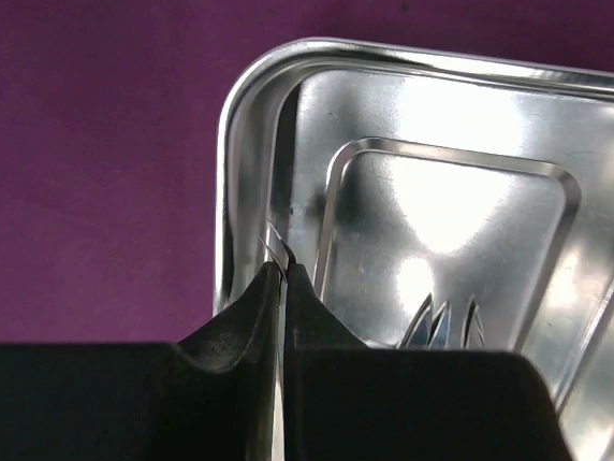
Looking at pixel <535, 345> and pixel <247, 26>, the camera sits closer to pixel <247, 26>.
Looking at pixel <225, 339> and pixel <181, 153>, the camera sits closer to pixel <225, 339>.
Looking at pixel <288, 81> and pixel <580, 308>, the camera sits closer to pixel <288, 81>.
